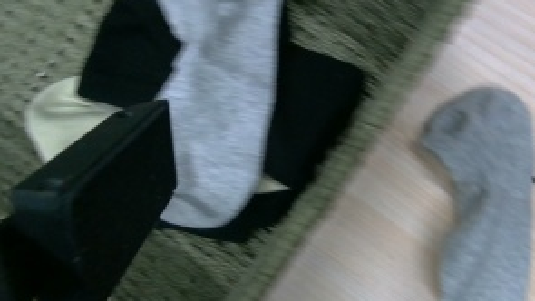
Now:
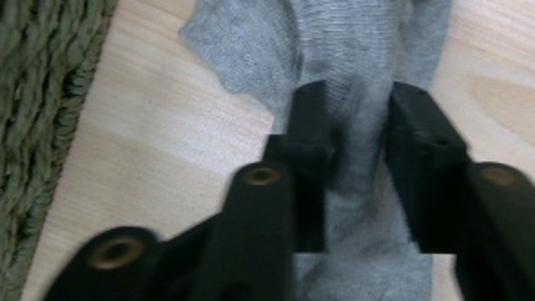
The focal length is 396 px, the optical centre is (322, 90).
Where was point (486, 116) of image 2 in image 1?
out of view
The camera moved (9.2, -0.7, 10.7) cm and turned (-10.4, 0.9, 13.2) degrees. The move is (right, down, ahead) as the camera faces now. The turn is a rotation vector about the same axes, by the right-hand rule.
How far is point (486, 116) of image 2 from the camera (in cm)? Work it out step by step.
In image 1: out of view, so can't triangulate
Depth ≈ 13.9 cm
